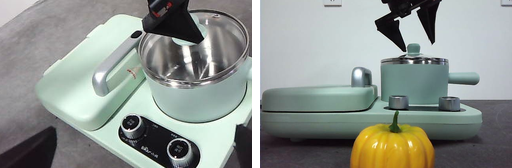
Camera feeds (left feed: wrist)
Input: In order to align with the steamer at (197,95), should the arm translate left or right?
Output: The answer is right.
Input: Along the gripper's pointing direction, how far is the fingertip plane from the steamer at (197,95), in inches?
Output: Roughly 8.4 in ahead of the tips.
